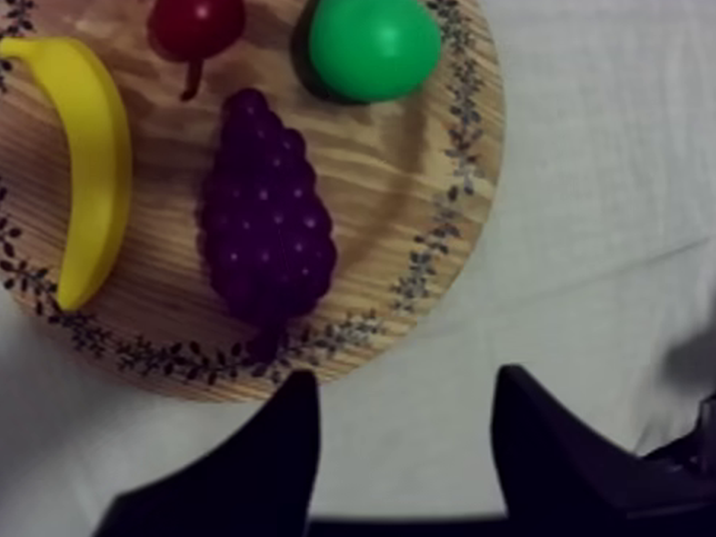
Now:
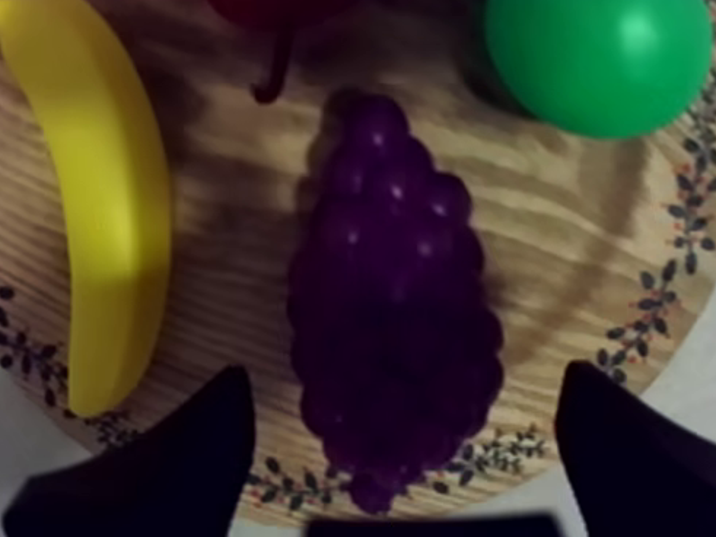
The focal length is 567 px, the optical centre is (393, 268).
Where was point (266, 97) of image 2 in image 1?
[187, 98]
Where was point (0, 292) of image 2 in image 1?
[11, 232]
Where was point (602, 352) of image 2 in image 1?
[413, 252]
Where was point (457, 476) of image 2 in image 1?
[324, 351]
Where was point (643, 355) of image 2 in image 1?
[445, 253]
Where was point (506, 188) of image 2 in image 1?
[334, 148]
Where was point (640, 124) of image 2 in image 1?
[394, 85]
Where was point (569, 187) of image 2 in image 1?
[375, 145]
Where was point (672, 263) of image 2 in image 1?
[454, 187]
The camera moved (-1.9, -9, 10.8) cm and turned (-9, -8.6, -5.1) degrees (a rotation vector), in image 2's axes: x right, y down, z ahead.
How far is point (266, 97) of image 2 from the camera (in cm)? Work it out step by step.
Same point in image 1: (187, 98)
Lens distortion: too large to triangulate
Depth ~ 15.9 cm
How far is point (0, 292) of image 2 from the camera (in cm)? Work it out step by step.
Same point in image 1: (11, 232)
Lens distortion: too large to triangulate
Depth ~ 17.9 cm
